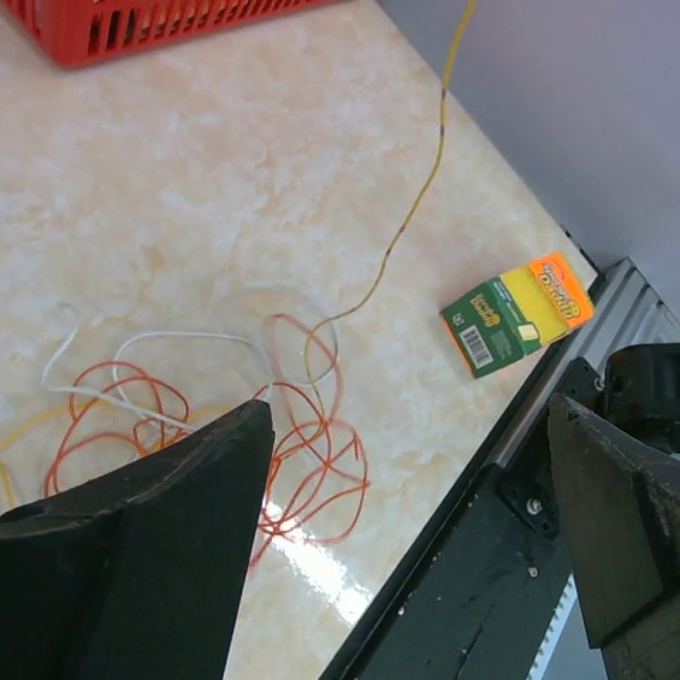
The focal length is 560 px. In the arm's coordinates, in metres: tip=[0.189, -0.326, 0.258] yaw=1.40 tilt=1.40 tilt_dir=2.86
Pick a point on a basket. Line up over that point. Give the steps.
Basket: at (80, 31)
Going straight down, the gripper lands at: (196, 535)
Error right in the picture ≈ -0.145 m
Error up in the picture ≈ 0.297 m
Picture right, in the arm's axes = (cos(yaw), sin(yaw)) = (cos(1.40), sin(1.40)) = (0.170, 0.985)
Picture up, in the arm's axes = (-sin(yaw), cos(yaw)) = (-0.985, 0.170)
Move = error right * picture right + error up * picture up = -0.145 * (0.170, 0.985) + 0.297 * (-0.985, 0.170) = (-0.317, -0.092) m
Goal = tip + move = (0.189, -0.326) + (-0.317, -0.092) = (-0.128, -0.418) m
Length of the move = sqrt((-0.317)^2 + (-0.092)^2) = 0.330 m
Lined up already (within 0.02 m)? 0.330 >= 0.02, so no
